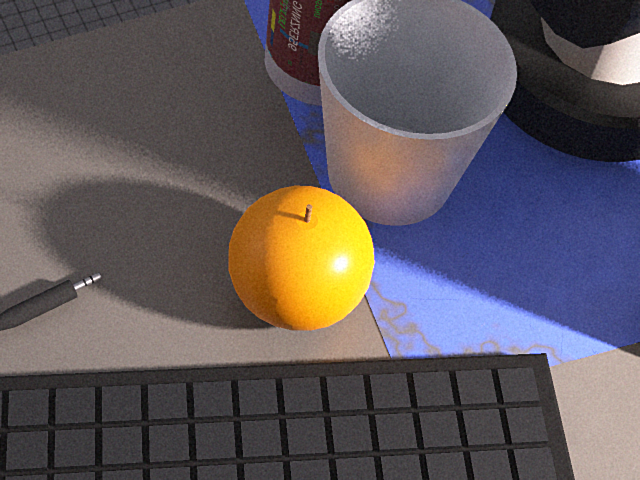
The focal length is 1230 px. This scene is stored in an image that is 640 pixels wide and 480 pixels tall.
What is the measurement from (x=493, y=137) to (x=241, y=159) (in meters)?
0.131

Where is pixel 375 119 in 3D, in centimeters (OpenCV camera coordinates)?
(2.8, -6.1, 62.3)

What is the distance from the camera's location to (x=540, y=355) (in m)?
0.549

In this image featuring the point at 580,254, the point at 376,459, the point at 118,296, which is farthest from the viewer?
the point at 580,254

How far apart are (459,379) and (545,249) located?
0.098m

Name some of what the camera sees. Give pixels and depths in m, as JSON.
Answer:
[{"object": "cup", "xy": [412, 91], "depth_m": 0.610}]

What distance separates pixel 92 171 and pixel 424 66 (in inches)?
6.66

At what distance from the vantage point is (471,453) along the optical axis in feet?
1.694

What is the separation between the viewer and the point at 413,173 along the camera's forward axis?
0.549m

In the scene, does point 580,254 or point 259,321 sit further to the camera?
point 580,254

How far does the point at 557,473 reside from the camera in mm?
518

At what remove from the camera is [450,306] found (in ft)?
1.888

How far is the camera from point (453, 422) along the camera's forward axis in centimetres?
52.3

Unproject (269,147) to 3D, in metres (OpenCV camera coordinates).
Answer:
(-0.025, -0.046, 0.617)

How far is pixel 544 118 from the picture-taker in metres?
0.618

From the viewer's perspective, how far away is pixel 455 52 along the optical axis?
1.914 feet

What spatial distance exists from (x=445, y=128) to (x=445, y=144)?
8.6cm

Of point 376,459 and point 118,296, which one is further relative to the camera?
point 118,296
